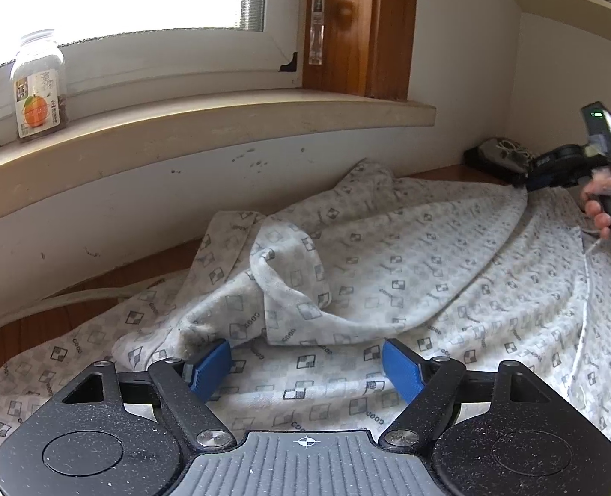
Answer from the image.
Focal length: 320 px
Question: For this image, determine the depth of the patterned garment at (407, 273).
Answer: 217 mm

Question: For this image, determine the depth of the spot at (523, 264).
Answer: 253 mm

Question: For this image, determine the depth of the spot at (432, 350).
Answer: 161 mm

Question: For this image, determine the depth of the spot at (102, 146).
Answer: 146 mm

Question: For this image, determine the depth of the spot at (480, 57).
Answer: 475 mm

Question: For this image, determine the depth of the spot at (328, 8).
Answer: 297 mm

